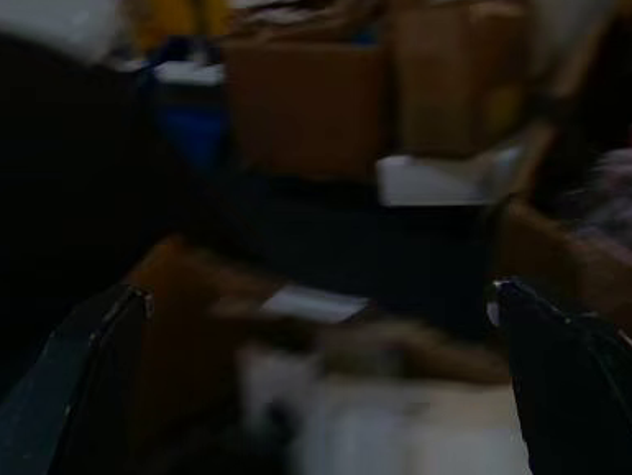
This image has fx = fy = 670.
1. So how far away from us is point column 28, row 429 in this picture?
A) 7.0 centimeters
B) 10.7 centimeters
A)
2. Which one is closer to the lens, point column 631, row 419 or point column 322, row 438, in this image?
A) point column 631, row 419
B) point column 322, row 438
A)
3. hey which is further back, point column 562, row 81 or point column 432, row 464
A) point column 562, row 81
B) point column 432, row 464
A)
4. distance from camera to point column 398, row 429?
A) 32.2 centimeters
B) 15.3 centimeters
A)
